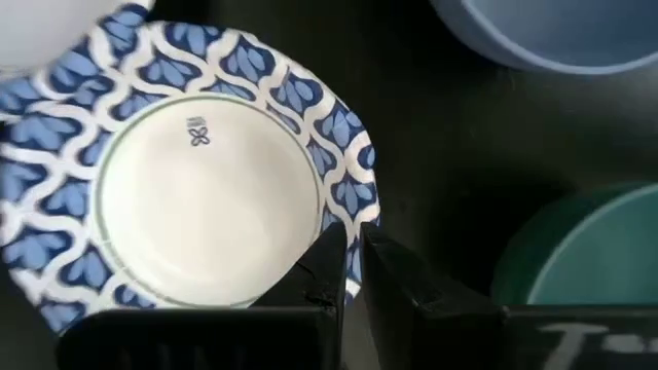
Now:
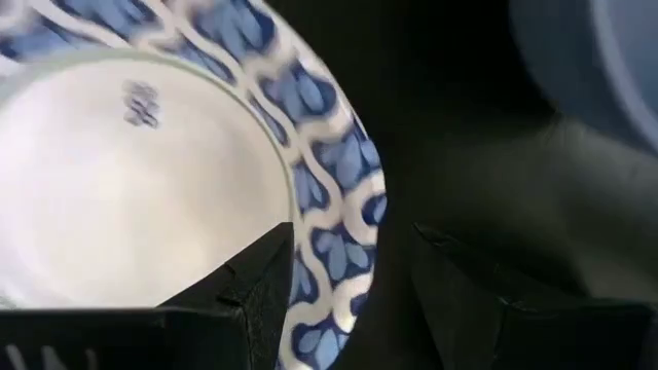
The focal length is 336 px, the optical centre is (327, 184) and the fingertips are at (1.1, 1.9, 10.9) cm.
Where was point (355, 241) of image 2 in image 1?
[359, 182]
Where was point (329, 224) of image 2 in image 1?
[340, 177]
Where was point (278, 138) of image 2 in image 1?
[293, 129]
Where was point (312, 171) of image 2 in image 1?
[319, 144]
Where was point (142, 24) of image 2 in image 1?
[193, 77]
